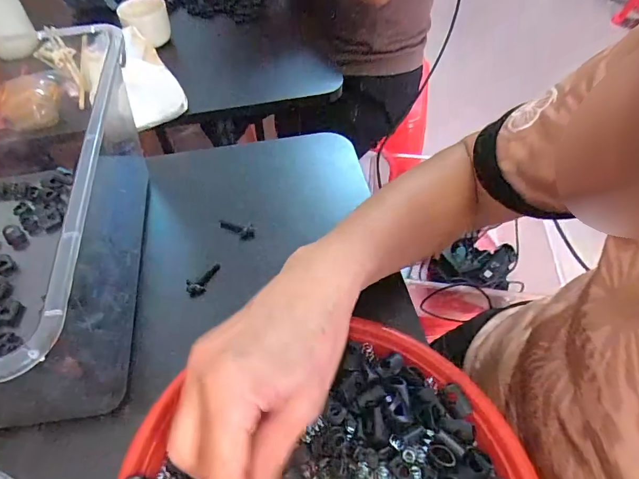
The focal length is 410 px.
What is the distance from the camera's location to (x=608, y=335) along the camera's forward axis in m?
0.264

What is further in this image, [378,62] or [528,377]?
[378,62]

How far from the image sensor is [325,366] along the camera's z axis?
0.211 m

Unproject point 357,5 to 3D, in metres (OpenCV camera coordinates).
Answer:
(0.056, -0.363, 0.642)

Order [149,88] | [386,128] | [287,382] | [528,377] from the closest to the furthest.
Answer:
1. [287,382]
2. [528,377]
3. [149,88]
4. [386,128]

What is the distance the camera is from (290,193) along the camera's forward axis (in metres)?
0.495

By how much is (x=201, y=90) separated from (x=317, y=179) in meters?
0.363

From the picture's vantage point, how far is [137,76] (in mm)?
492

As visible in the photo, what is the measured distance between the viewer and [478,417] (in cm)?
26.6

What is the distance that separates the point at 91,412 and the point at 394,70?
0.745 m

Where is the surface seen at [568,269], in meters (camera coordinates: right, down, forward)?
(0.370, 0.044, 0.657)

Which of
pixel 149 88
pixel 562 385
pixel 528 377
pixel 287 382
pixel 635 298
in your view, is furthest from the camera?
pixel 149 88

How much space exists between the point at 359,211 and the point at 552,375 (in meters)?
0.187

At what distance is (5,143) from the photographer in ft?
1.483

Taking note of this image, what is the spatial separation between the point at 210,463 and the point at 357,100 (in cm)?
74.8

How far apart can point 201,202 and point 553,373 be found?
0.370 metres

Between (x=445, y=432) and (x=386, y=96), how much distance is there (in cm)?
71.2

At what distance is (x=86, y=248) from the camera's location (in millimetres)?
316

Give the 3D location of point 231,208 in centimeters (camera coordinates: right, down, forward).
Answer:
(-10.8, -3.8, 48.7)

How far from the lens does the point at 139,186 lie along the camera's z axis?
0.398 m

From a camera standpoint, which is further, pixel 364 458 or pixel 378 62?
pixel 378 62

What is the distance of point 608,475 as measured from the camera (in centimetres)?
25.6

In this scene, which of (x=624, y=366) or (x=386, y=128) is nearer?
(x=624, y=366)
